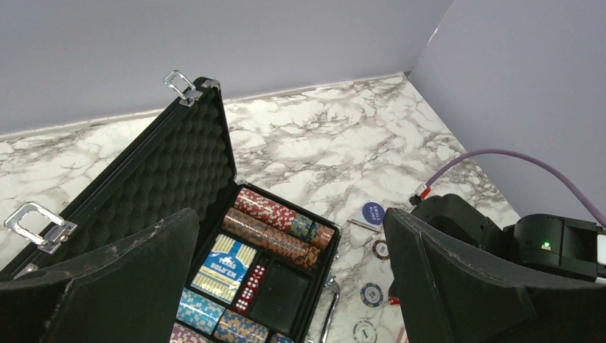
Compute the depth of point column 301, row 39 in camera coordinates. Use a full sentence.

The distance between the lens and point column 301, row 39 is 67.7 centimeters.

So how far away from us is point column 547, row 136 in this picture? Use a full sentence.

From the lens, point column 547, row 136 is about 67.6 centimeters away.

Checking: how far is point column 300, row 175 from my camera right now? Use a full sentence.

Point column 300, row 175 is at a depth of 65.1 centimeters.

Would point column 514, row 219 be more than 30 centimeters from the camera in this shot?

Yes

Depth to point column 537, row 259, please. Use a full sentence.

From the viewpoint of this photo, point column 537, row 259 is 28.7 centimeters away.

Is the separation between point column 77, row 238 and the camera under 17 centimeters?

No

